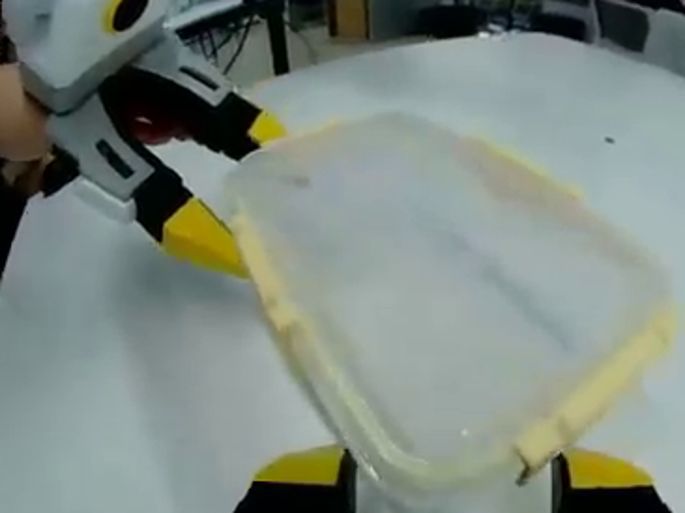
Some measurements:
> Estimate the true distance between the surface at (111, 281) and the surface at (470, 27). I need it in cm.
515.3 cm
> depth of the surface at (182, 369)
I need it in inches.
7.3 in
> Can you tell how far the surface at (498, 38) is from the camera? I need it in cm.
76.6 cm
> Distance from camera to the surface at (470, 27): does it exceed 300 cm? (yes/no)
yes
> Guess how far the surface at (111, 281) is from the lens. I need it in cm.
25.6 cm
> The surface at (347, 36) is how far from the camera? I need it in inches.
182.3 in
